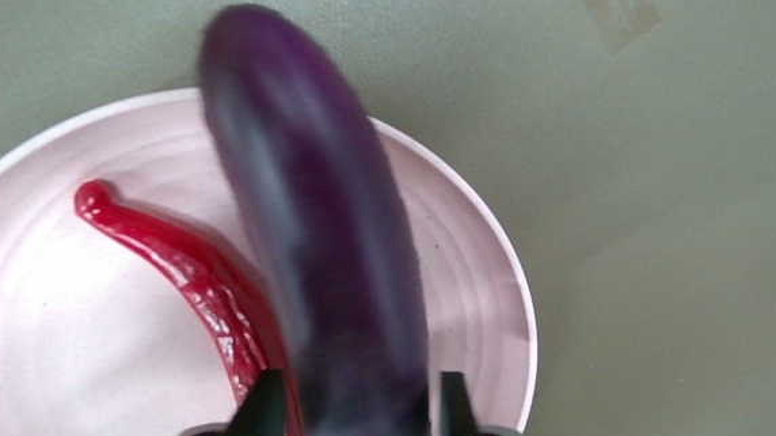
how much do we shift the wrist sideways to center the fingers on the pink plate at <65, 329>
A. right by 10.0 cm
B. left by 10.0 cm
B.
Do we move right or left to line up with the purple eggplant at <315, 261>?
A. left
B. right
A.
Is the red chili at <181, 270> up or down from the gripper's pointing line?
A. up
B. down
A.
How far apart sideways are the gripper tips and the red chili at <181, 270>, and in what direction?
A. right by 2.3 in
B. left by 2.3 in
B.
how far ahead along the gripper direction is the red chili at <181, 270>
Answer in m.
0.008 m
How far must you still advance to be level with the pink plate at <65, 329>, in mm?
11 mm
